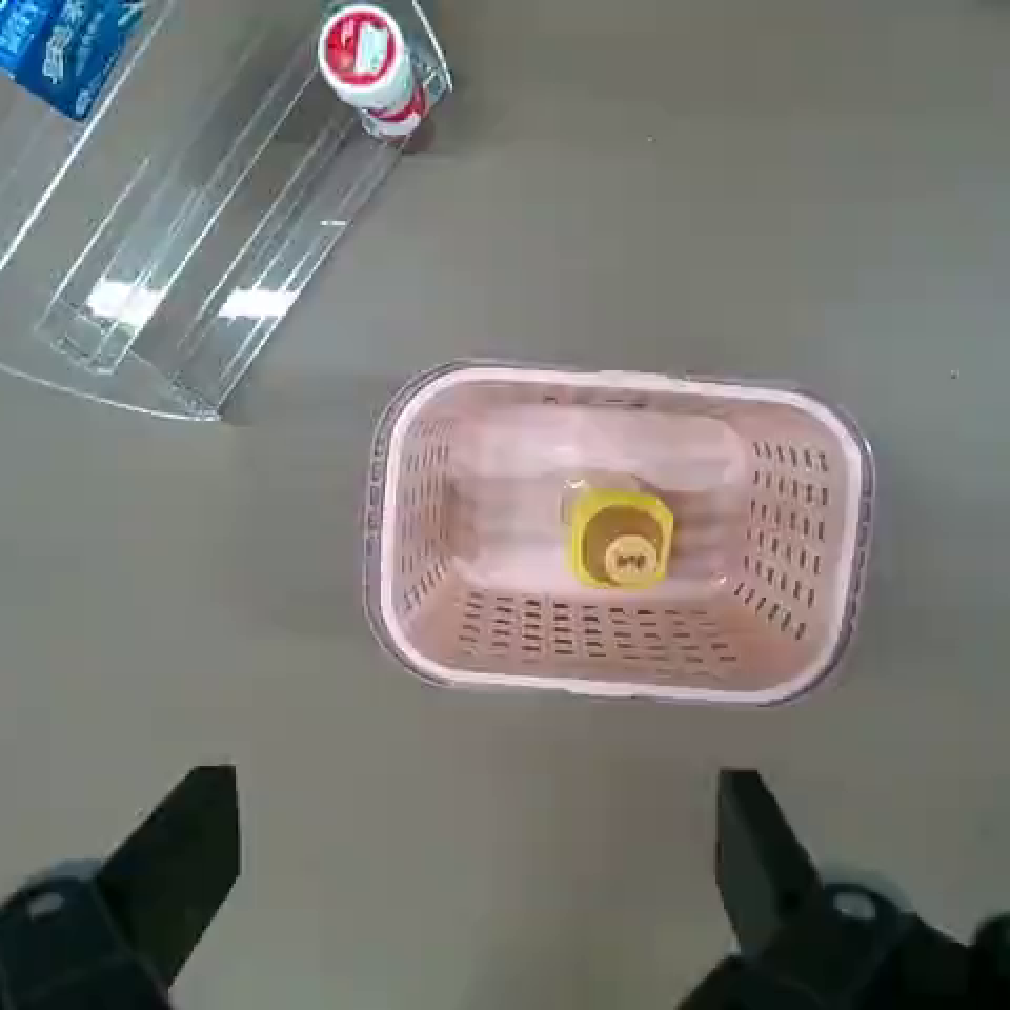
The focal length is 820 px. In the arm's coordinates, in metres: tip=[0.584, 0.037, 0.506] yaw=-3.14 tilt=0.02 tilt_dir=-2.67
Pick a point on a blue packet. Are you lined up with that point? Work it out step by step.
Blue packet: pixel (55, 47)
Where the gripper would land: (515, 505)
Error right in the picture ≈ -0.213 m
Error up in the picture ≈ 0.243 m
Picture right, in the arm's axes = (cos(yaw), sin(yaw)) = (cos(-3.14), sin(-3.14)) = (-1.000, -0.002)
Picture up, in the arm's axes = (-sin(yaw), cos(yaw)) = (0.002, -1.000)
Move = error right · picture right + error up · picture up = -0.213 · (-1.000, -0.002) + 0.243 · (0.002, -1.000) = (0.213, -0.243) m
New position = tip + move = (0.584, 0.037) + (0.213, -0.243) = (0.797, -0.206) m
Distance to move = √(0.213² + (-0.243)²) = 0.323 m
Lined up (within 0.02 m)? 0.323 ≥ 0.02, so no
